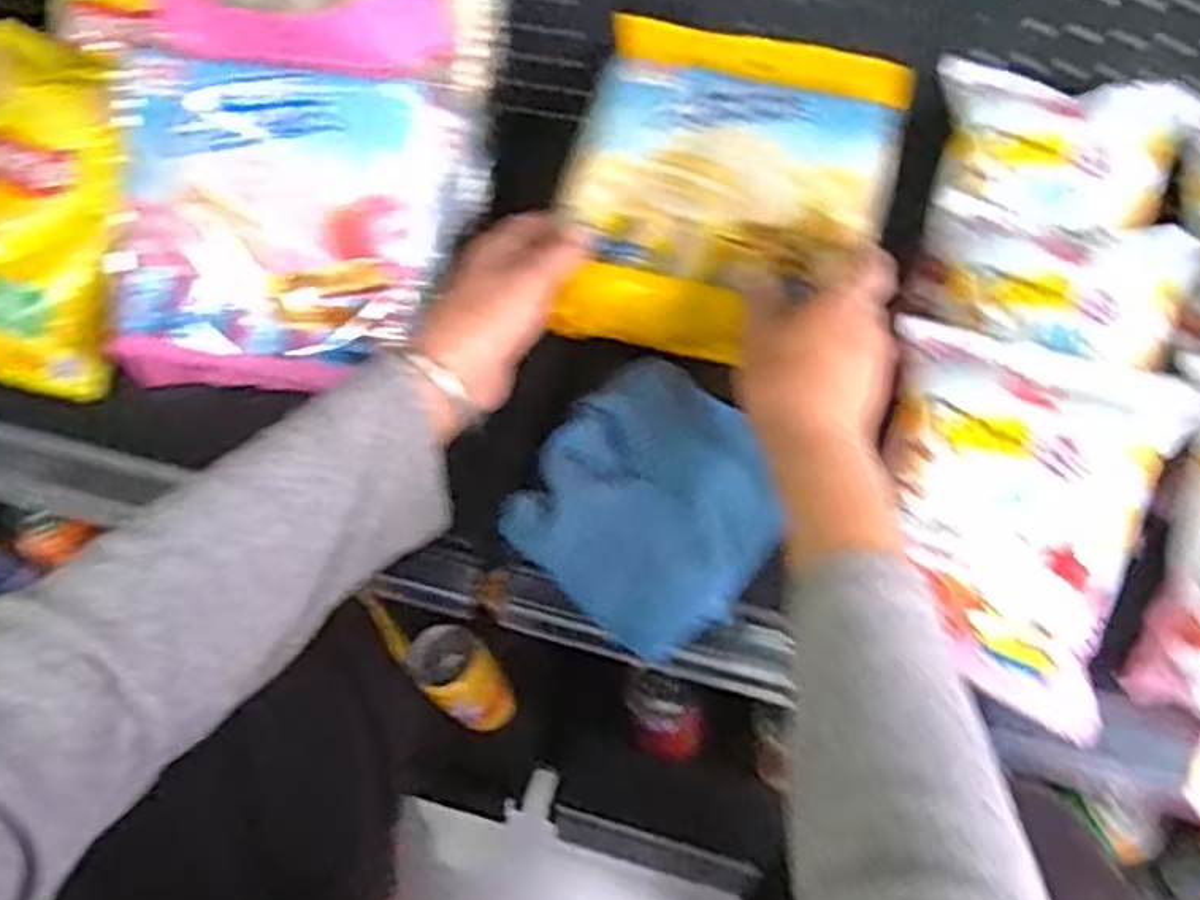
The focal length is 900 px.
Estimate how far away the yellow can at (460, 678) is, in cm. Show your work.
Edge pixels: (427, 627), (499, 730)
Real span: about 10.1 cm
Span in pixels = sqrt((499 - 427)^2 + (730 - 627)^2) = 126 px
Depth = focal length * real span / span in pixels = 900 * 10.1 / 126 = 72.1 cm
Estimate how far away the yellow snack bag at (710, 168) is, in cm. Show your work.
Edge pixels: (756, 36), (694, 359)
Real span: about 20.8 cm
Span in pixels = sqrt((756 - 694)^2 + (359 - 36)^2) = 329 px
Depth = focal length * real span / span in pixels = 900 * 20.8 / 329 = 56.9 cm
